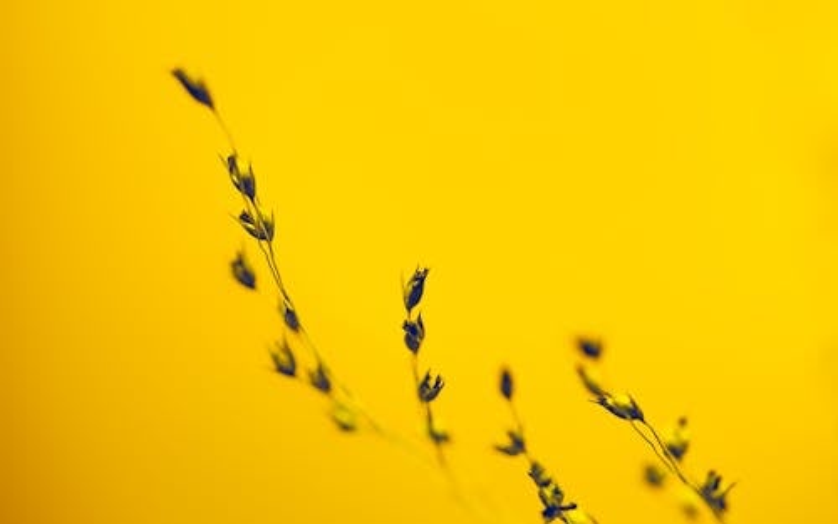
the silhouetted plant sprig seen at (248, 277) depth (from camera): 8 in
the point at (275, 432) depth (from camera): 8 in
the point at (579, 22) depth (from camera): 7 in
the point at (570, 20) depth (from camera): 7 in
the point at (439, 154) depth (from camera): 7 in
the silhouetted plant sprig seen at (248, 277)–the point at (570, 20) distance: 2 in
